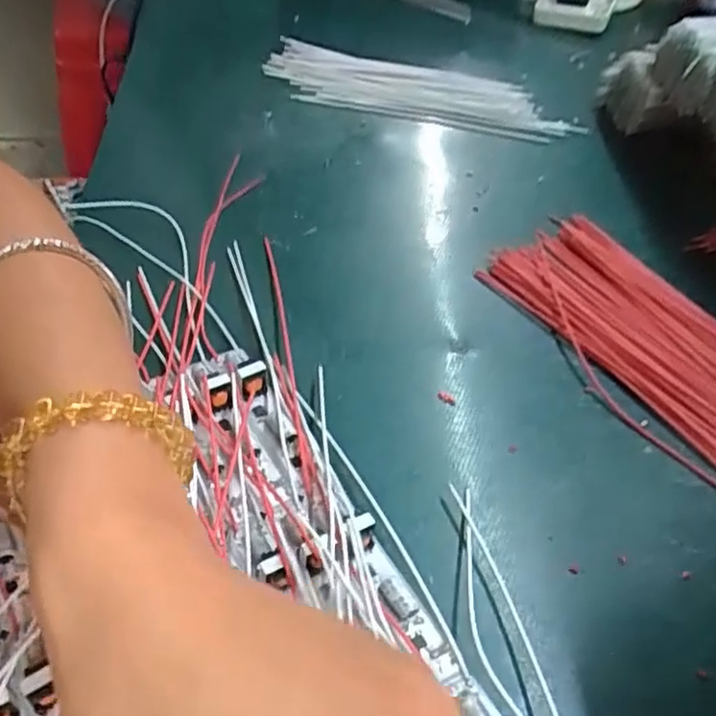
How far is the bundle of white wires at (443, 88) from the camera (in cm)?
41.4
